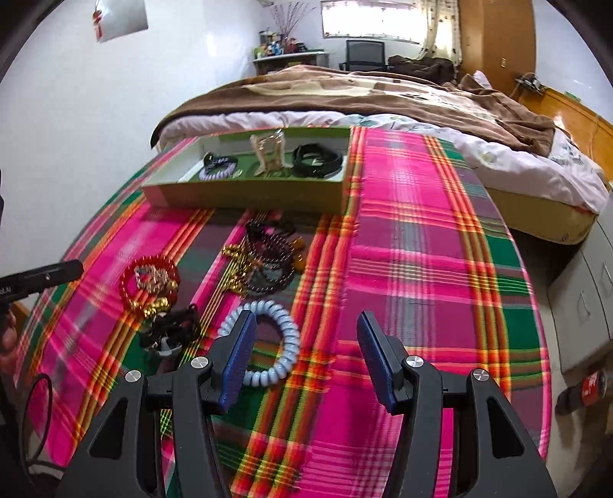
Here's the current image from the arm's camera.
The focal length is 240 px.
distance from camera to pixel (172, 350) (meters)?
Close to 0.124 meters.
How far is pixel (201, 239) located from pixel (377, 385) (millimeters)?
Straight line: 191 millimeters.
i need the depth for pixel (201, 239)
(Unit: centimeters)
Roughly 20.6 centimeters.
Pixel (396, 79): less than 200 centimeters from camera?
yes
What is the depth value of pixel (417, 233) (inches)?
Somewhere near 7.3 inches.
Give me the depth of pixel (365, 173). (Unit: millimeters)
Roughly 254 millimeters from the viewpoint.
